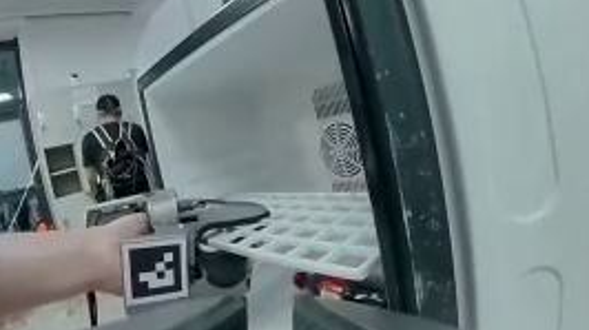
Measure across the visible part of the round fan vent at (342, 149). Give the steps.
Actual size ≈ 8.2 cm
Edge pixels: (342, 122), (342, 178)
Size in the image = 178 − 122 = 56 px
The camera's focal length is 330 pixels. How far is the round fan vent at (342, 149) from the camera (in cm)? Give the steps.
Distance from the camera = focal length × actual size / size in the image = 330 × 8.2 / 56 = 48.3 cm
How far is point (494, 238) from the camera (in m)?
0.145
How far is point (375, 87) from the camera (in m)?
0.151
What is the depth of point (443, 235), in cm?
14.8
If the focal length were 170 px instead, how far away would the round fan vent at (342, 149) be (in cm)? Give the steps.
Distance from the camera = focal length × actual size / size in the image = 170 × 8.2 / 56 = 24.9 cm
